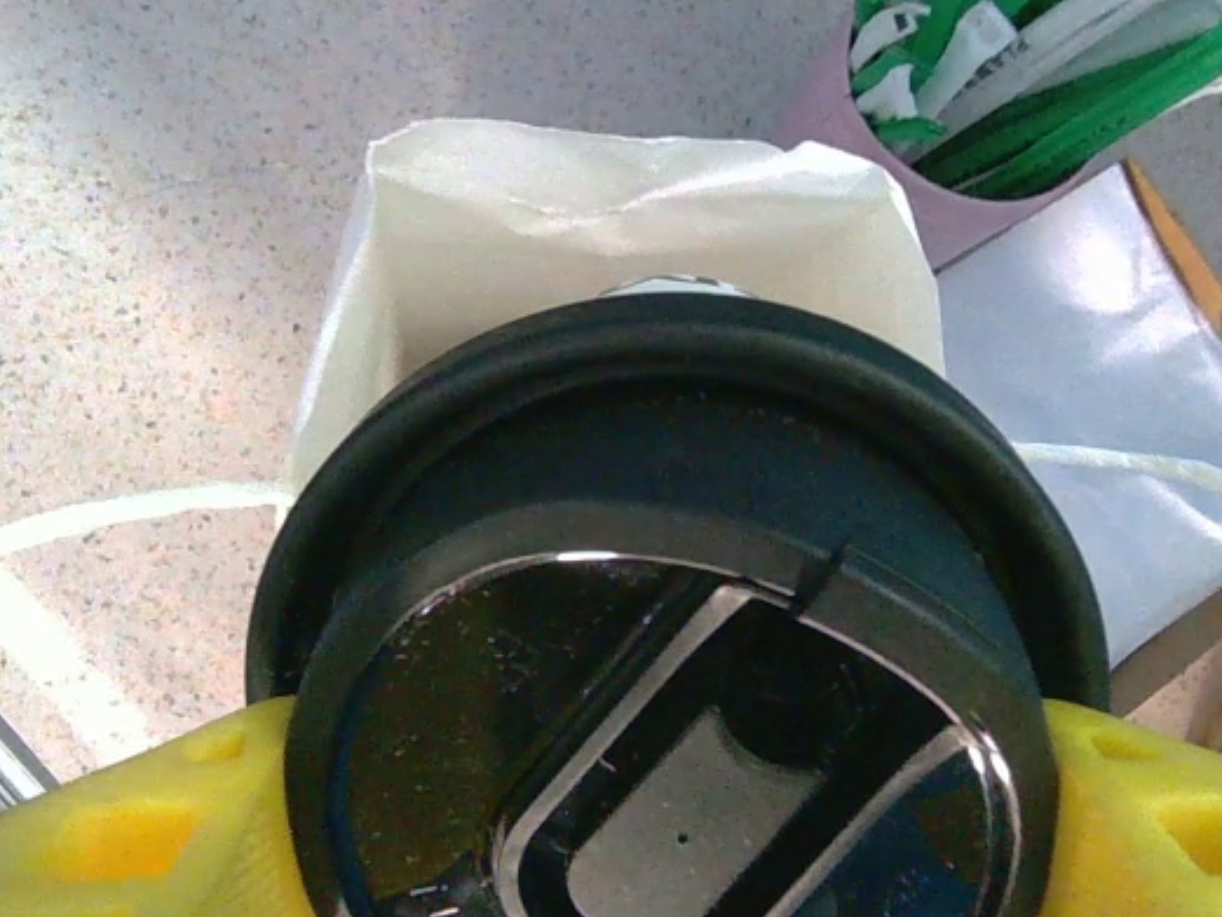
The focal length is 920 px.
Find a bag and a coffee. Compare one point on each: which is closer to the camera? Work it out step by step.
Bag: at (615, 221), depth ~ 20.5 cm
Coffee: at (657, 552), depth ~ 6.9 cm
Compare the depths: 6.9 < 20.5
Closer to the camera: coffee
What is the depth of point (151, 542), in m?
0.394
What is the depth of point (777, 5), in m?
0.488
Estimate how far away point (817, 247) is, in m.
0.216
